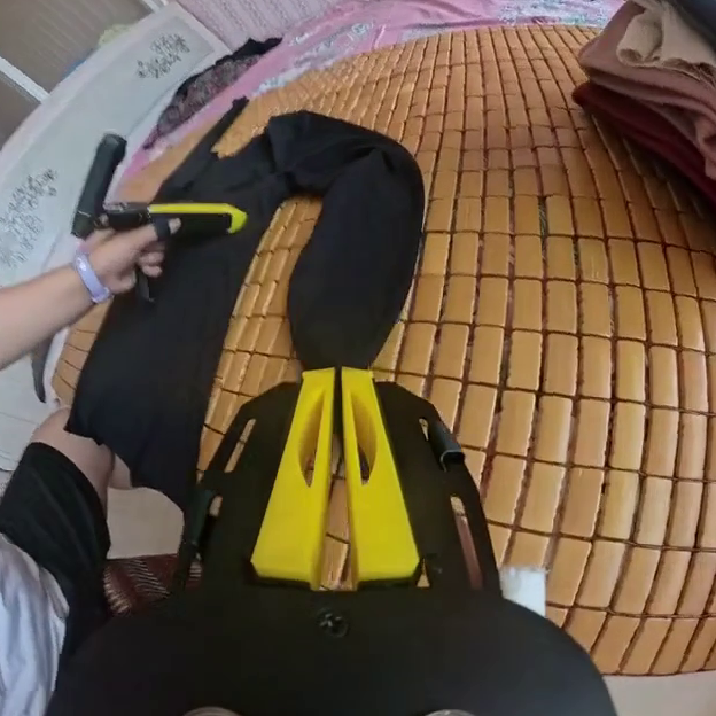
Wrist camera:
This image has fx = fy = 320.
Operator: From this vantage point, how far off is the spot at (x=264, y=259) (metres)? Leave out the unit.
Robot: 0.346
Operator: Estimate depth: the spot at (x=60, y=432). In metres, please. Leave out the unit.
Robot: 0.442
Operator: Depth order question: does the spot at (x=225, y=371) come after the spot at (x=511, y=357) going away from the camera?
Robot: yes
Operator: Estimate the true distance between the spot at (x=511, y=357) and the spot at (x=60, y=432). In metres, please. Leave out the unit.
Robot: 0.726
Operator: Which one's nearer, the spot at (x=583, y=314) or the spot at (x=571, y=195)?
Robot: spot at (x=583, y=314)
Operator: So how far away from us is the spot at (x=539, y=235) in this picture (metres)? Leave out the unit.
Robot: 0.221
